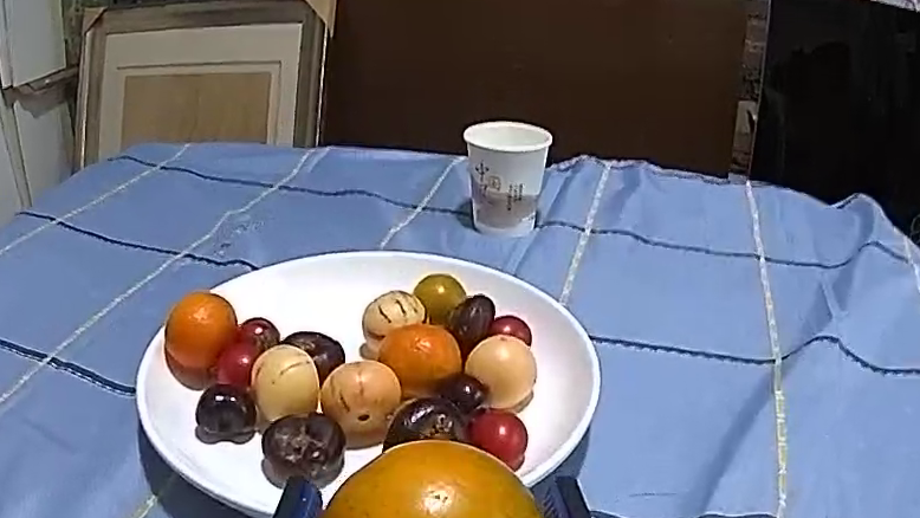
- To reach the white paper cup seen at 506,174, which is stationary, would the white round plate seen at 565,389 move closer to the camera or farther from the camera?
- farther
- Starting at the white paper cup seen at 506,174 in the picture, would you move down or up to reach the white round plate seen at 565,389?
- down
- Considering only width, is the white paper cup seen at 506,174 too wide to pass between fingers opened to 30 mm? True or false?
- true
